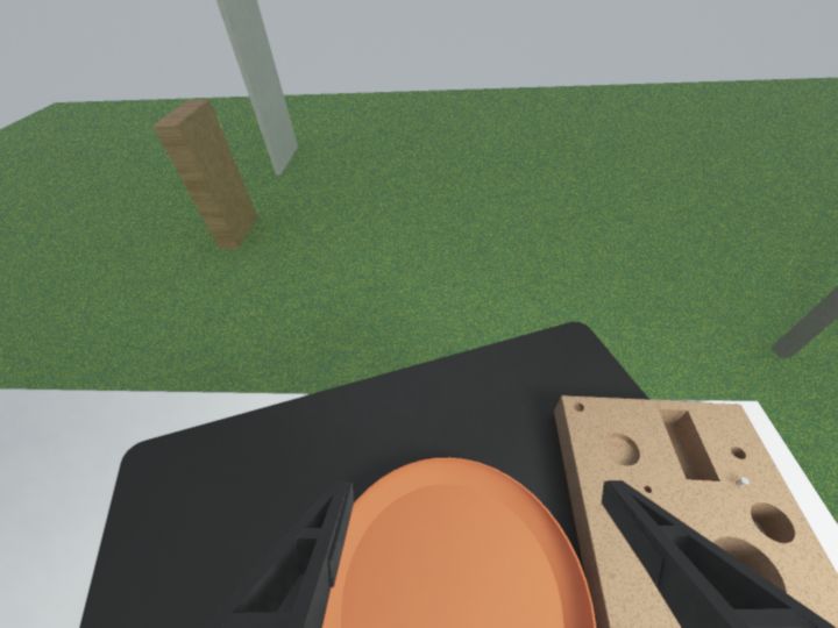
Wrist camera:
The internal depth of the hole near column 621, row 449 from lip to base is 0.008 meters.
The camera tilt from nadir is 43°.
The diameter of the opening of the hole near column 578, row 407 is 0.010 meters.
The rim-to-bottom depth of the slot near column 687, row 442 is 0.026 meters.
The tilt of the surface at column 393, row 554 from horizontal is 0°.
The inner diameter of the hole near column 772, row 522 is 0.028 meters.
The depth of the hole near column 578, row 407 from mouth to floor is 0.006 meters.
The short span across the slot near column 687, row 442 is 0.027 meters.
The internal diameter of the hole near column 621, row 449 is 0.029 meters.
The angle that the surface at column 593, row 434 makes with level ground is 0°.
